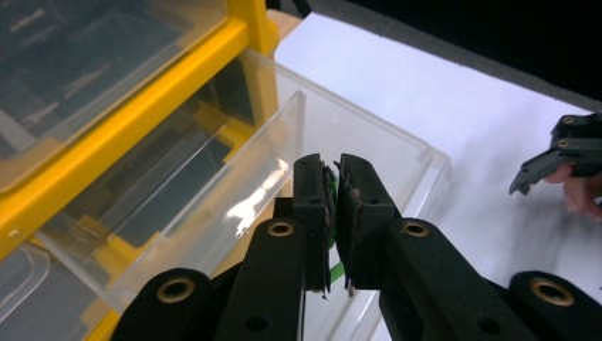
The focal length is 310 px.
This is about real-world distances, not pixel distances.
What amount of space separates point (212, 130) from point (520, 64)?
1.46 m

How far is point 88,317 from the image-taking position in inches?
6.17

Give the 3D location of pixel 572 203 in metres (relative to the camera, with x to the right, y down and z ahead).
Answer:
(0.237, 0.029, 0.267)

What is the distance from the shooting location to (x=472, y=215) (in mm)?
321

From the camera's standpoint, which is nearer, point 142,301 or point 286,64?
point 142,301

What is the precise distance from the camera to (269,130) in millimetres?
143

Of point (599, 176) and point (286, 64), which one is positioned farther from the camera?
point (286, 64)

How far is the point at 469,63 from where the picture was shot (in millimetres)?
1291

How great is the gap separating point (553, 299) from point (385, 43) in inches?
18.54

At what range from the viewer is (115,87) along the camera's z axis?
112mm

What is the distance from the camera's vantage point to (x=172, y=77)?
0.13m

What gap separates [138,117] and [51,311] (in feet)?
0.32

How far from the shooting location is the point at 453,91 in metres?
0.41

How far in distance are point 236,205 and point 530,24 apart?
142.9 centimetres

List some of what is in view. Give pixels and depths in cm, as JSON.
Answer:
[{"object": "yellow organizer", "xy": [107, 151], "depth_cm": 11.3}]

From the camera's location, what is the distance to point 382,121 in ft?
0.45

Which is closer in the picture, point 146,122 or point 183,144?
point 146,122

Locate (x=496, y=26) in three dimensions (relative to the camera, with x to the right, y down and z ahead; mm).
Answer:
(769, -569, 1204)
